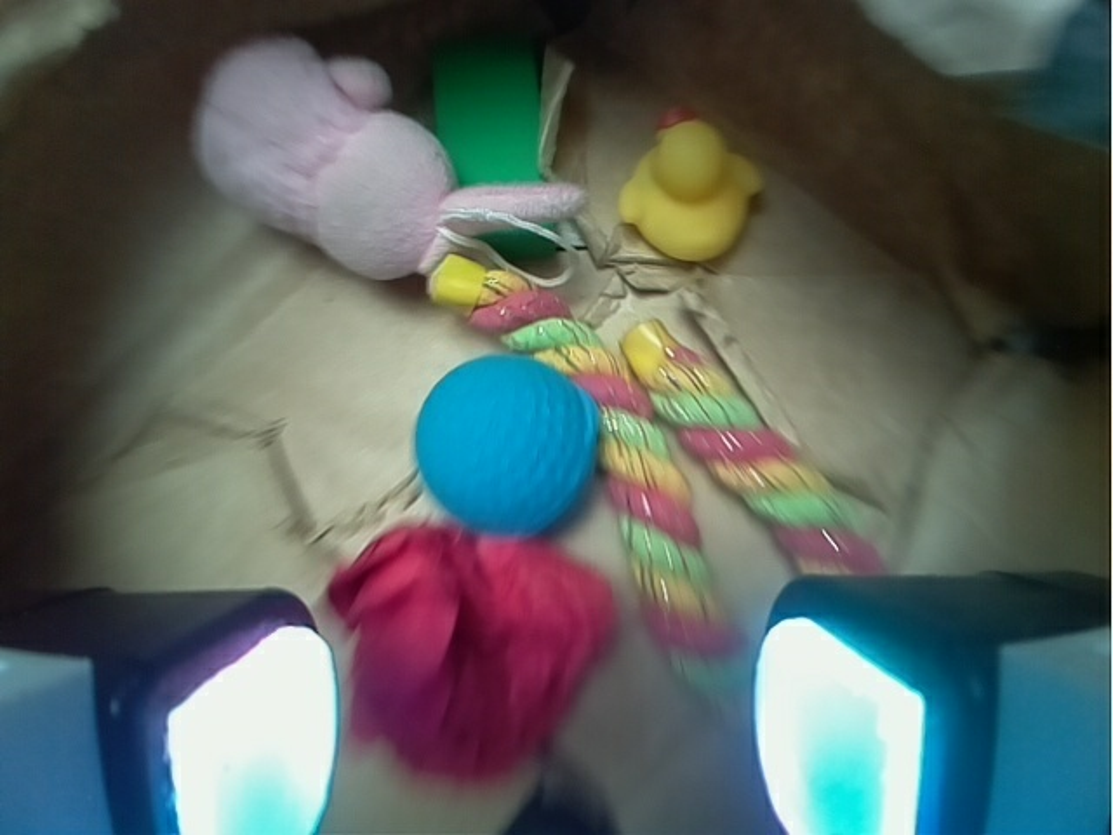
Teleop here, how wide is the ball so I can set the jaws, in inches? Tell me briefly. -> It's about 1.6 inches across.
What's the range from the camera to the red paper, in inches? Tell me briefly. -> The camera is 4.3 inches from the red paper.
